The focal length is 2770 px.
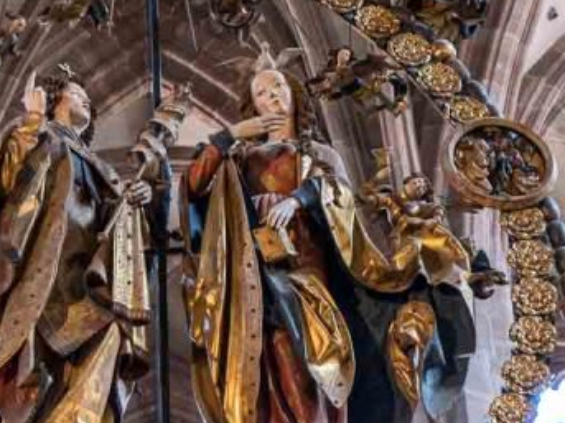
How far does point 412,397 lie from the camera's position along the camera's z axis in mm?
9445

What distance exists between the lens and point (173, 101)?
389 inches

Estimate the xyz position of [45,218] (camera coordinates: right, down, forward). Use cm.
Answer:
(-82, 2, 952)

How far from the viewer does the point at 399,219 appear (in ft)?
31.8

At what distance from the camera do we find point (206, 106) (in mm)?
18372

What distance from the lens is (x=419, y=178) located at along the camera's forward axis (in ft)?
32.3

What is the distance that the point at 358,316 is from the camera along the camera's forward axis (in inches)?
379

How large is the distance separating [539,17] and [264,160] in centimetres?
774

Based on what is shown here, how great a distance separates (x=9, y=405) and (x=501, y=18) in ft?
28.1

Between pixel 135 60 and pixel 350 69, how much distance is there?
8.24 meters

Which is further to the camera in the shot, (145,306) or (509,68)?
(509,68)

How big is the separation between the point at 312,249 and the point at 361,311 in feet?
0.95

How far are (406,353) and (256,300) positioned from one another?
21.4 inches

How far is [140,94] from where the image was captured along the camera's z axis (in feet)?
59.8

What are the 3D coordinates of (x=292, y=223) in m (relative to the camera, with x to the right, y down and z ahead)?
(0.03, 0.04, 9.71)

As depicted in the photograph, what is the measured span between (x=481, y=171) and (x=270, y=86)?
34.8 inches

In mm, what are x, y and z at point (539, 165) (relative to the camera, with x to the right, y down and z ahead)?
(917, -164, 9926)

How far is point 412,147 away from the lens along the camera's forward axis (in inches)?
667

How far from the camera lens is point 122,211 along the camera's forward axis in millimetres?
9636

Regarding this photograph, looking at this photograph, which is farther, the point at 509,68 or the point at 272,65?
the point at 509,68
